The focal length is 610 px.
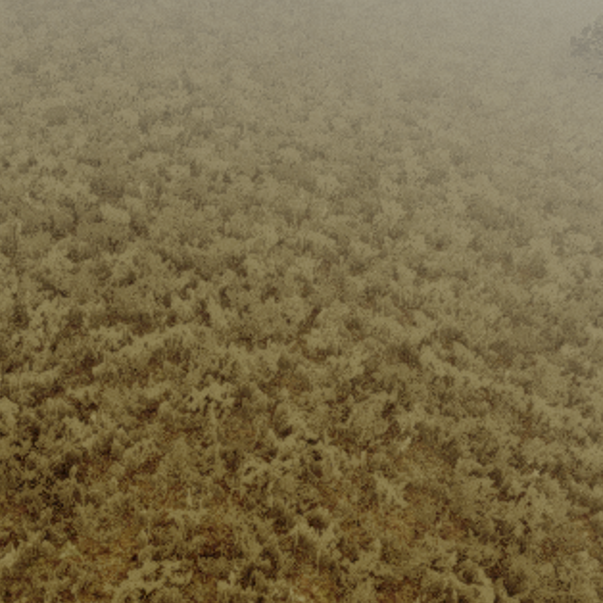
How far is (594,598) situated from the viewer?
673 cm

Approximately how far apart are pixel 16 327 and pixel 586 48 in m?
21.3

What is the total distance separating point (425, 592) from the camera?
23.0ft

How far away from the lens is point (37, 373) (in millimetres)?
7537

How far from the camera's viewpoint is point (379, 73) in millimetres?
18499

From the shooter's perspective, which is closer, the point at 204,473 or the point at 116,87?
the point at 204,473

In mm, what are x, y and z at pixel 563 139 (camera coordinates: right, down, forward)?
(6685, -4288, 17222)

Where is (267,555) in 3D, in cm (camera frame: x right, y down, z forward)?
(-42, 280, 687)

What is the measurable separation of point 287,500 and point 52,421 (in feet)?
9.83

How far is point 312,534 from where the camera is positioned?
6869 millimetres

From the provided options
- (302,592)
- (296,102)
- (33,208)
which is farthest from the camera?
(296,102)

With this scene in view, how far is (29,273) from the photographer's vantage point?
8.75 meters

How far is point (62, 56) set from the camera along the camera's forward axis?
1564 centimetres

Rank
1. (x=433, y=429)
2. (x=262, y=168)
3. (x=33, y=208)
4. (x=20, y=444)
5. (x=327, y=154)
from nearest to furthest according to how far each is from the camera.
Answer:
1. (x=20, y=444)
2. (x=433, y=429)
3. (x=33, y=208)
4. (x=262, y=168)
5. (x=327, y=154)

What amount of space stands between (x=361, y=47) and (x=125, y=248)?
12.2m

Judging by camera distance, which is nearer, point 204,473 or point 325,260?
point 204,473

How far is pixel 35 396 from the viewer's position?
762 cm

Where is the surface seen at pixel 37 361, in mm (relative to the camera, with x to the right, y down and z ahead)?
(-3460, 784, 7593)

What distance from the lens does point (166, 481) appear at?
7134 mm

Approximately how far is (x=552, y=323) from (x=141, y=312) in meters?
6.64

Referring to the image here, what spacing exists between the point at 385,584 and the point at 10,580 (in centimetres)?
397

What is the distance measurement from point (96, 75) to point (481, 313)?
35.2 ft

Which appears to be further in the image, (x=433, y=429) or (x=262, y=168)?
(x=262, y=168)
